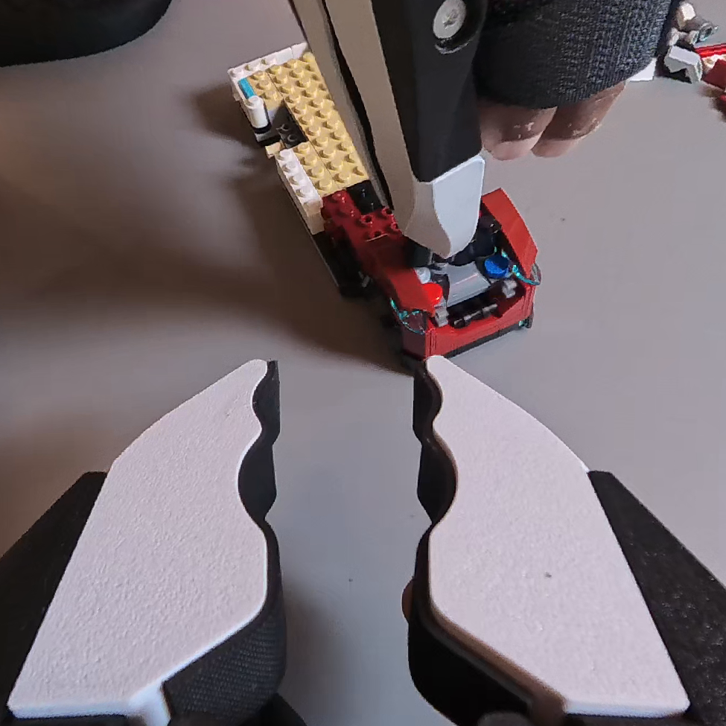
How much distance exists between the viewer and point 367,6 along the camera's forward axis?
10.1 cm

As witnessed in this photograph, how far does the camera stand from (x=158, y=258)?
9.97 inches

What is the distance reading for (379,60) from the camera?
0.363 ft

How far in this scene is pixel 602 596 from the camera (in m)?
0.072

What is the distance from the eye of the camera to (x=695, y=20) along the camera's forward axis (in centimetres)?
29.0

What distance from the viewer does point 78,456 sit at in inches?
8.09

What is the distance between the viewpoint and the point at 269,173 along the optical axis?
0.900ft

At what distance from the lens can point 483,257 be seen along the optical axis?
194mm

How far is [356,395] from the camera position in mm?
208
